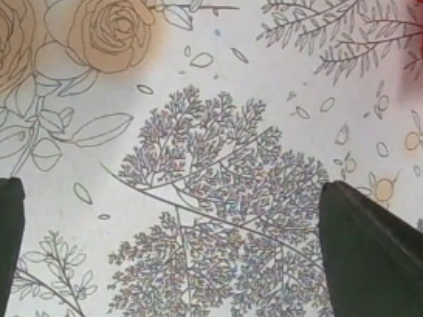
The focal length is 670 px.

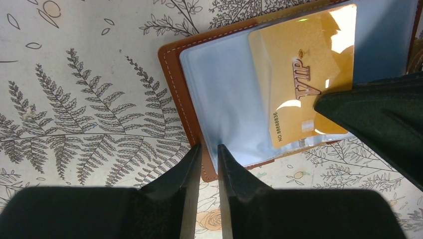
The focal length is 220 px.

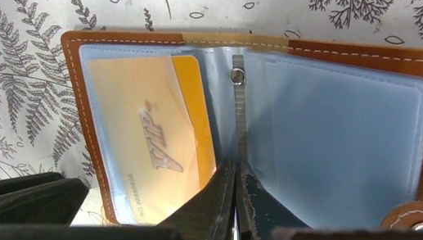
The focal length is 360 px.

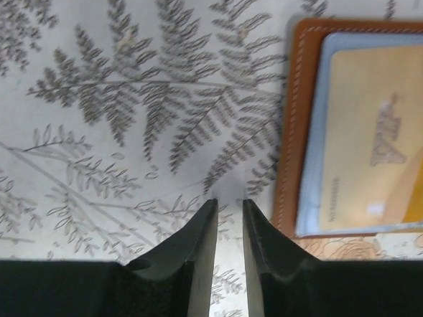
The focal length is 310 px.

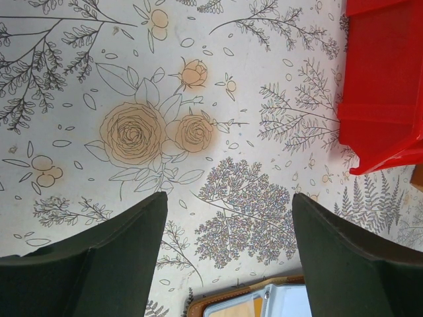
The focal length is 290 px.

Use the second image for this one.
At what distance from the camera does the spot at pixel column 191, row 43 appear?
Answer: The distance from the camera to the spot at pixel column 191, row 43 is 4.6in.
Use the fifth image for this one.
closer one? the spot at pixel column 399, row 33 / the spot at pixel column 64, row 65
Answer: Between the spot at pixel column 399, row 33 and the spot at pixel column 64, row 65, the one that comes first in depth is the spot at pixel column 64, row 65.
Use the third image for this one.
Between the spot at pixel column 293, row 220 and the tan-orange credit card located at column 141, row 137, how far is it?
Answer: The spot at pixel column 293, row 220 lies at a distance from the tan-orange credit card located at column 141, row 137 of about 3.6in.
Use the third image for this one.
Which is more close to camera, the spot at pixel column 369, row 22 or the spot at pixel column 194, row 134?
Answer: Of the spot at pixel column 369, row 22 and the spot at pixel column 194, row 134, the one in front from the camera's view is the spot at pixel column 369, row 22.
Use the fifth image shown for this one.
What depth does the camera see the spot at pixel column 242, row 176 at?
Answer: The distance between the camera and the spot at pixel column 242, row 176 comes out to 8.8in.
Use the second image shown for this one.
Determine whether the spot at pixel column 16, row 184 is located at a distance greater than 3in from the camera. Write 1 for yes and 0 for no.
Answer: 1
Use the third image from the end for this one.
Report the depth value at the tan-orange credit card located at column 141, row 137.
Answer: The estimated depth of the tan-orange credit card located at column 141, row 137 from the camera is 6.2in.
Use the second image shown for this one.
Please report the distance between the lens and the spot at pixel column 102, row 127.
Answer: The depth of the spot at pixel column 102, row 127 is 5.3in.
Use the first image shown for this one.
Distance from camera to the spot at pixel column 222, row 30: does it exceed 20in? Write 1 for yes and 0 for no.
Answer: 0
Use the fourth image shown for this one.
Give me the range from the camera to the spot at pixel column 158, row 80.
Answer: The range from the camera to the spot at pixel column 158, row 80 is 5.0in.
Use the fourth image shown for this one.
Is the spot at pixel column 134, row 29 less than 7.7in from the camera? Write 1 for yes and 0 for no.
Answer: 1
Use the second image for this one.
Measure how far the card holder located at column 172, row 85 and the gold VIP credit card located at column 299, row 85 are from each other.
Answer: The segment joining the card holder located at column 172, row 85 and the gold VIP credit card located at column 299, row 85 has a length of 3.0in.
